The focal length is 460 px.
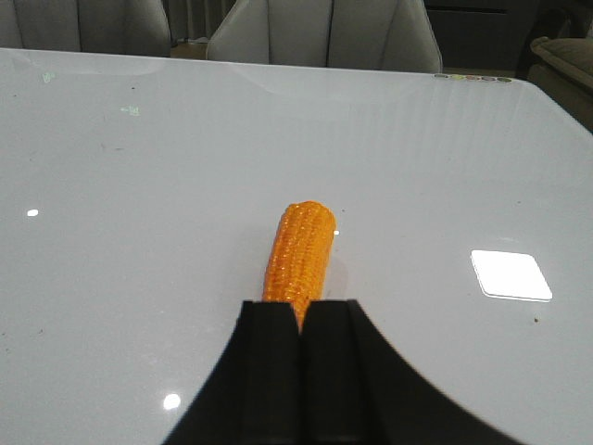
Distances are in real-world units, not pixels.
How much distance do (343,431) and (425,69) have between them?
0.902 m

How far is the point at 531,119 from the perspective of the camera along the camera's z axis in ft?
2.219

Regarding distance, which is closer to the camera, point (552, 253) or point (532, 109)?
point (552, 253)

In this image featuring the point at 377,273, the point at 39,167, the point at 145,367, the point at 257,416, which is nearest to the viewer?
the point at 257,416

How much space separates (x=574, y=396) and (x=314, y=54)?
85.2 centimetres

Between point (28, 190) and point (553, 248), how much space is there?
1.638ft

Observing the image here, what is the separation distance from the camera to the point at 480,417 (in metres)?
0.270

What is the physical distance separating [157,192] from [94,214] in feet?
0.211

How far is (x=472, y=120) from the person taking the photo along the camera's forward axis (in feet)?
2.177

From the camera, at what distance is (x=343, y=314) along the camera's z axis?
10.4cm

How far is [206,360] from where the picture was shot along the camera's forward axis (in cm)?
29.5

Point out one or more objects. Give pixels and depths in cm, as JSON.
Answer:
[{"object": "corn", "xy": [301, 245], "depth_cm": 32.9}]

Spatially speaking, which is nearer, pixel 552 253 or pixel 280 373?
pixel 280 373

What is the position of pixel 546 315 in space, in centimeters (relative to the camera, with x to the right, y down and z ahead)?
(18.7, 7.7, 34.0)

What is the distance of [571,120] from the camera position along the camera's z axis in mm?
678

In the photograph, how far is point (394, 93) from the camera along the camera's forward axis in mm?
752

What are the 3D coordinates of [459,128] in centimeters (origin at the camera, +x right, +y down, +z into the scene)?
(23.0, -11.6, 63.8)

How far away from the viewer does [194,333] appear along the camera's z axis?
31.3 cm
